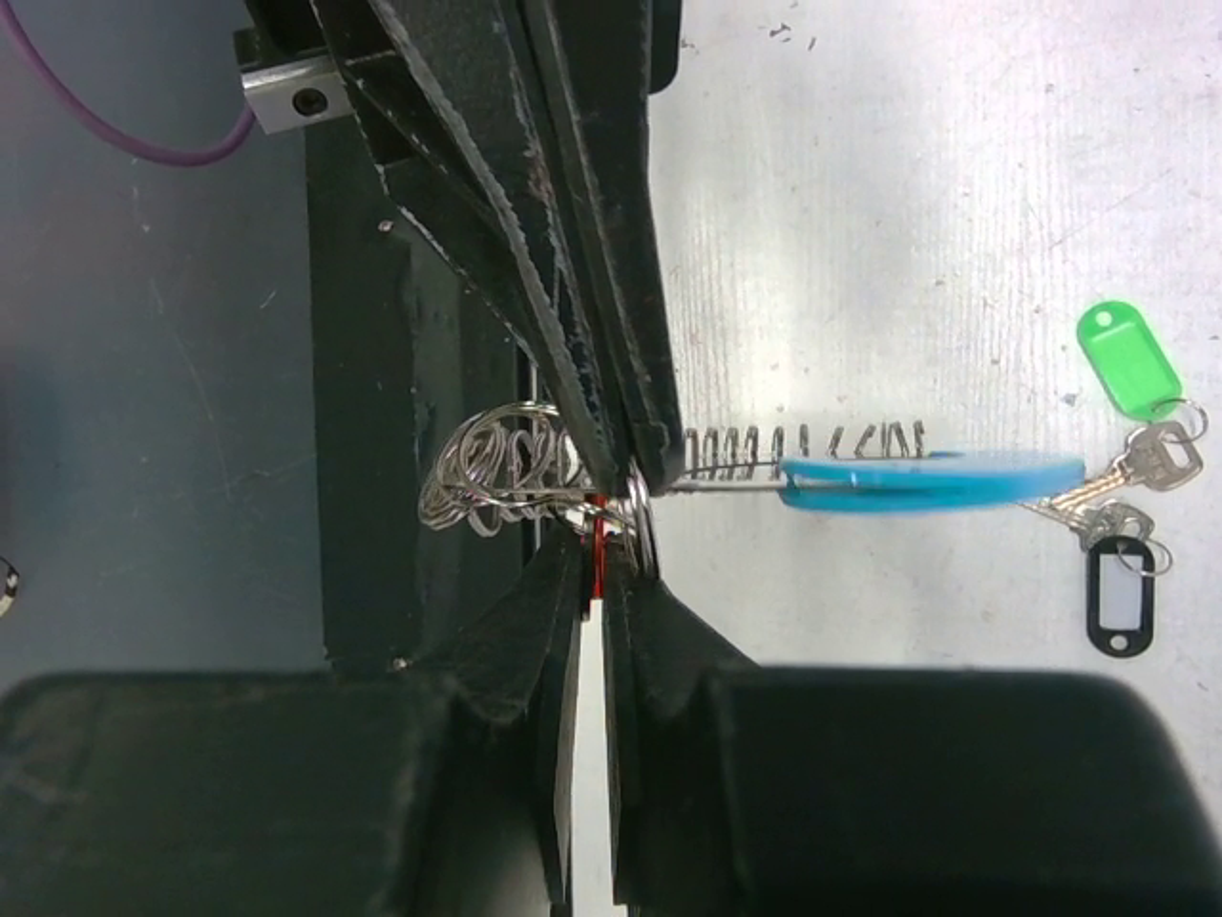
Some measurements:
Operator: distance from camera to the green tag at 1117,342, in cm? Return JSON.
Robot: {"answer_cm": 28.9}
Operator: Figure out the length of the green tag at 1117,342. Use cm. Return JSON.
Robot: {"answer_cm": 4.9}
